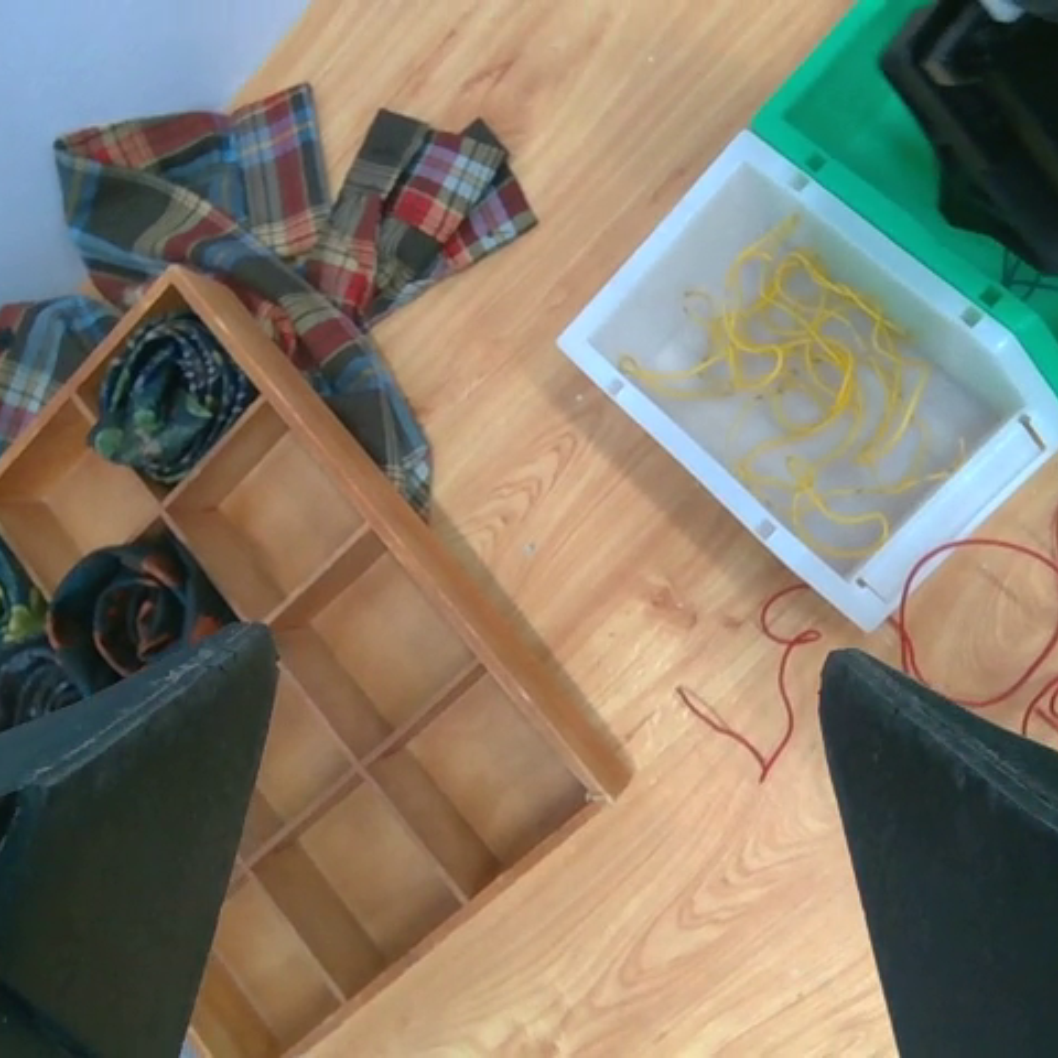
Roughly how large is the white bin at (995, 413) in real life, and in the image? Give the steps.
Actual size ≈ 18.3 cm
Edges: (661, 223), (977, 524)
Apparent size = sqrt((977 - 661)^2 + (524 - 223)^2) = 436 px
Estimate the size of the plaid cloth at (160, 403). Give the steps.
Actual size ≈ 7.9 cm
Edges: (109, 460), (217, 341)
Apparent size = sqrt((217 - 109)^2 + (460 - 341)^2) = 161 px
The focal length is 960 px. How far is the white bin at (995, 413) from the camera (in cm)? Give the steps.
Depth = focal length * actual size / apparent size = 960 * 18.3 / 436 = 40.3 cm
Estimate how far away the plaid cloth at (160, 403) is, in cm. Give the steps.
Depth = focal length * actual size / apparent size = 960 * 7.9 / 161 = 47.1 cm
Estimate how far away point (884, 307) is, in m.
0.42
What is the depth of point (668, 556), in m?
0.47
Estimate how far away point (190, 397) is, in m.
0.46
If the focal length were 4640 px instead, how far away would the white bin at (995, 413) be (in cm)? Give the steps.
Depth = focal length * actual size / apparent size = 4640 * 18.3 / 436 = 194.8 cm
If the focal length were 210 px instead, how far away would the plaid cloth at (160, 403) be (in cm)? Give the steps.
Depth = focal length * actual size / apparent size = 210 * 7.9 / 161 = 10.3 cm
